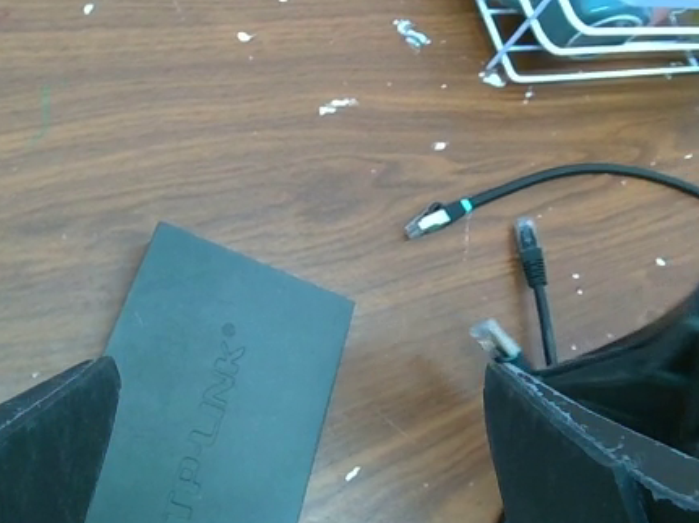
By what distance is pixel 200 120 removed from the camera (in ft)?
1.088

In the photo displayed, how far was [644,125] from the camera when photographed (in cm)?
48.7

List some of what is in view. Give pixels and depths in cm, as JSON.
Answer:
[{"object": "switch", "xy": [210, 446], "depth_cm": 25.6}]

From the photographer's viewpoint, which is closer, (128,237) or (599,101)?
(128,237)

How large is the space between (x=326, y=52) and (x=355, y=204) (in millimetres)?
100

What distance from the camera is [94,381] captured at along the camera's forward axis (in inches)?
5.19

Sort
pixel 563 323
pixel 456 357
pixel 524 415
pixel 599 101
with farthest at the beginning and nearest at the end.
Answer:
pixel 599 101 → pixel 563 323 → pixel 456 357 → pixel 524 415

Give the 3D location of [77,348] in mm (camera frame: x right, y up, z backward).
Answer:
(-118, -38, -270)

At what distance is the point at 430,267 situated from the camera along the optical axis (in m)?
0.361

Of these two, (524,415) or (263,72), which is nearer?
(524,415)

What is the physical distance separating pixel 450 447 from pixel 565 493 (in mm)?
238

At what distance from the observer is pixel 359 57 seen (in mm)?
391

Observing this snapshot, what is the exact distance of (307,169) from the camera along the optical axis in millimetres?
349

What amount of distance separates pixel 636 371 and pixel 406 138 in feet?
0.642

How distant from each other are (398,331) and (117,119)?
0.591 feet

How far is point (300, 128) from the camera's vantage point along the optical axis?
35.6 centimetres

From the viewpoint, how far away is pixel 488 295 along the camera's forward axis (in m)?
0.372

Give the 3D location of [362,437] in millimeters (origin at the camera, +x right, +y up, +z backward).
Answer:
(6, -87, -311)
